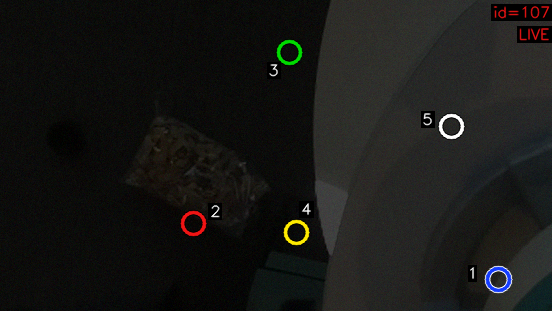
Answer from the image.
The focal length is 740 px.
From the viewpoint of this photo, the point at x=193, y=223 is 5.3 ft away.
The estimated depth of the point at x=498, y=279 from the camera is 0.9 ft.
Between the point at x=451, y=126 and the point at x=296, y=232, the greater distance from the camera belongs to the point at x=296, y=232.
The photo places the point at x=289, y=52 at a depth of 4.8 ft.
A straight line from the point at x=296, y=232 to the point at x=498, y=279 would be 4.3 ft long.
